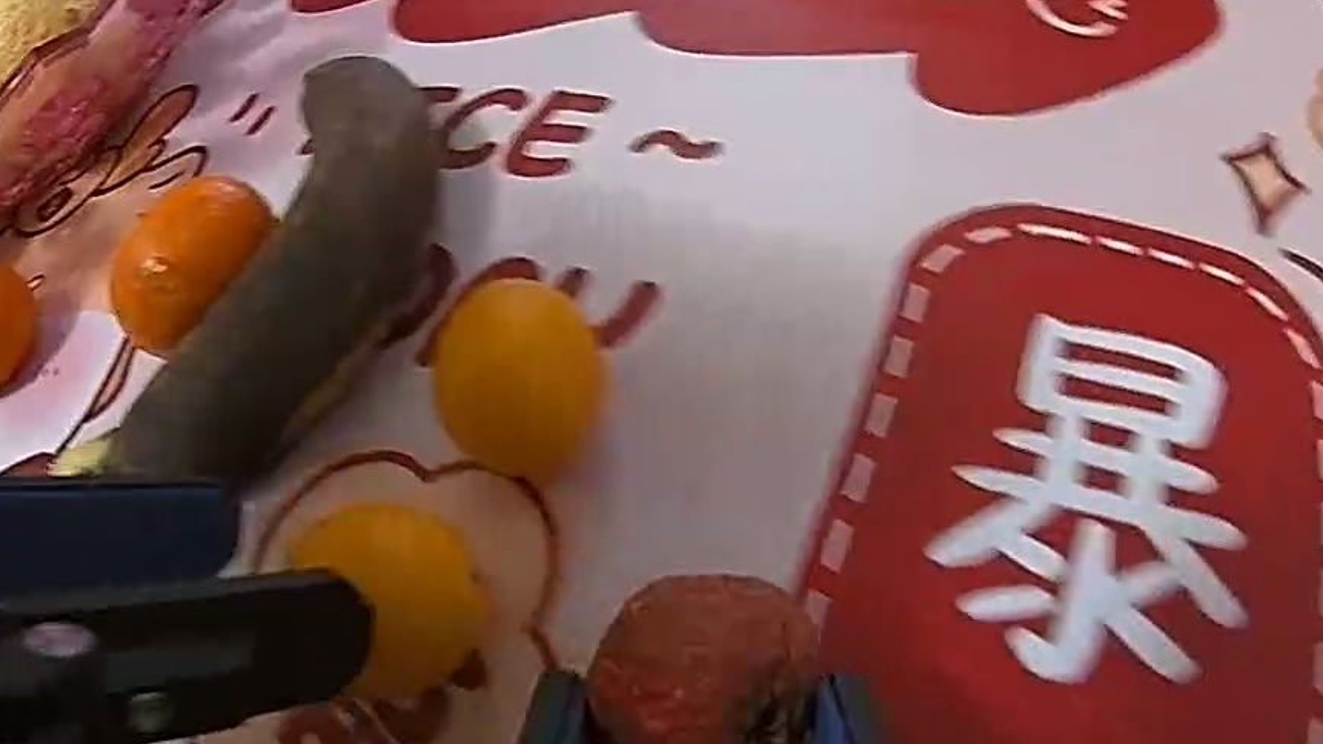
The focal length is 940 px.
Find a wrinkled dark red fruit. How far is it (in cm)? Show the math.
Pixel: (701, 674)
Edges: (590, 667), (807, 709)
Size in the image = sqrt((807 - 590)^2 + (709 - 667)^2) = 221 px
Real size ≈ 2.8 cm
Distance = focal length * real size / size in the image = 940 * 2.8 / 221 = 11.9 cm
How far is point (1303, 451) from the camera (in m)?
0.148
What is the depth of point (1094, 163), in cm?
19.0
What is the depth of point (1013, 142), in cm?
19.7
